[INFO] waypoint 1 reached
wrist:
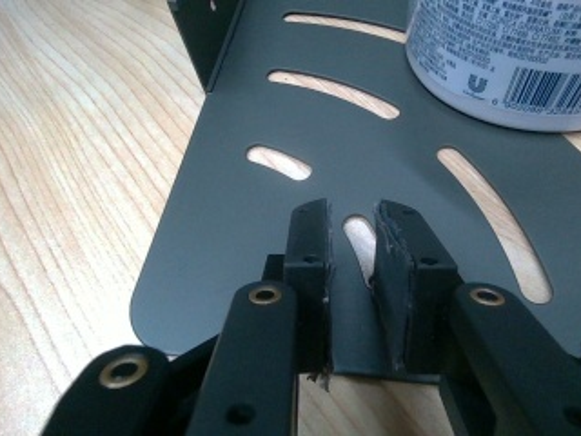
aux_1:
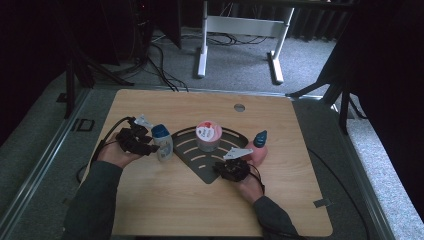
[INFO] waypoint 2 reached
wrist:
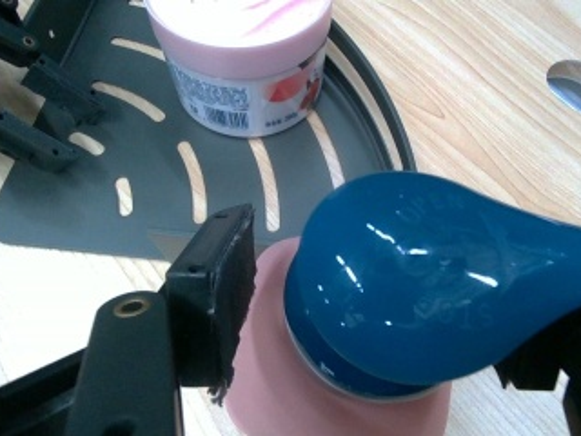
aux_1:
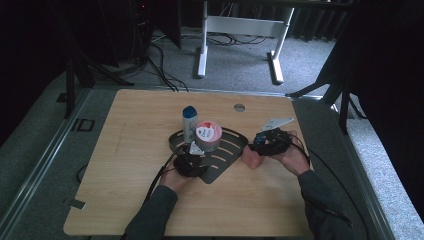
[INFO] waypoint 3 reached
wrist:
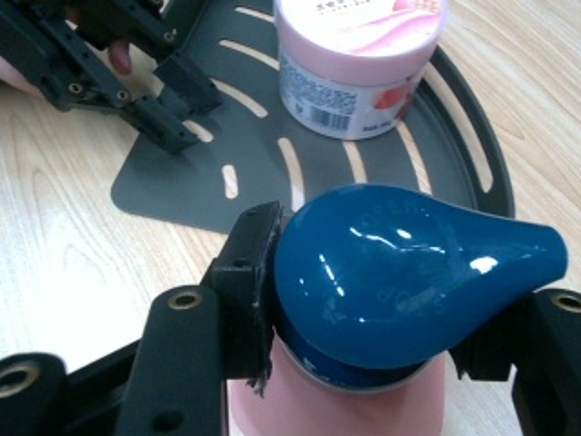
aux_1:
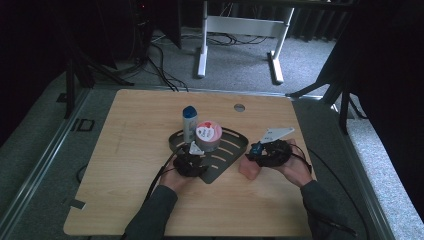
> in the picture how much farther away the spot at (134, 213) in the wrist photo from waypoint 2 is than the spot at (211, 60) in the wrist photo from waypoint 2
about 3.3 cm
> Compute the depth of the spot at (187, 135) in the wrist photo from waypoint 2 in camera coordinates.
about 24.2 cm
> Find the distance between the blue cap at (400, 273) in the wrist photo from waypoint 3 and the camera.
about 7.2 cm
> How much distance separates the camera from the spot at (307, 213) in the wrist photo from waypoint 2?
about 22.0 cm
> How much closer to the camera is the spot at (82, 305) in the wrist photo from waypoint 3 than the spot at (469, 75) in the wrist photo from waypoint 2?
5.9 cm
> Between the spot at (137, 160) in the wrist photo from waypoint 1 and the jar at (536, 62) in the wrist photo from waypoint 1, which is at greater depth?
the spot at (137, 160) in the wrist photo from waypoint 1
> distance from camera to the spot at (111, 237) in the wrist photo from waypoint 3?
about 22.7 cm
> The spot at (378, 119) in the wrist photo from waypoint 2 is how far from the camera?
about 23.6 cm
